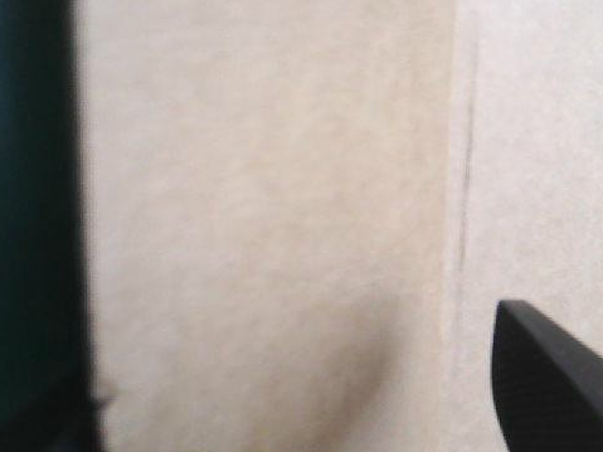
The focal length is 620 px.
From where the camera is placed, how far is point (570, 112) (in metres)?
0.179

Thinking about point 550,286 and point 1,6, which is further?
point 550,286

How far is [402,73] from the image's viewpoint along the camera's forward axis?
145 millimetres

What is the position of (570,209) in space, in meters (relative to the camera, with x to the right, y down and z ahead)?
(0.083, -0.005, 0.190)

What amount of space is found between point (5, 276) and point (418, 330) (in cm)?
10.1

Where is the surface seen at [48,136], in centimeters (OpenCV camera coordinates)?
(-4.5, -1.6, 11.2)

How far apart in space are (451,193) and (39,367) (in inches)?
4.01

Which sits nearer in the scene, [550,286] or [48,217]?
[48,217]

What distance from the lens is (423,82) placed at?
148 mm

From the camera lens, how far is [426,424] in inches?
7.04

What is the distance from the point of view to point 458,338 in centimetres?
18.2

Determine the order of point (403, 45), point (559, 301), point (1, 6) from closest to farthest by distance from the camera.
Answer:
point (1, 6), point (403, 45), point (559, 301)

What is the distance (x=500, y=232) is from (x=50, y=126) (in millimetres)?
123

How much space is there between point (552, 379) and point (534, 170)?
99 mm

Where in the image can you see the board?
(267,170)

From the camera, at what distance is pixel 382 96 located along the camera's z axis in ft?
0.471

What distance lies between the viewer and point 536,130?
0.174 meters

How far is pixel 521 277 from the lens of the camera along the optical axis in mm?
188
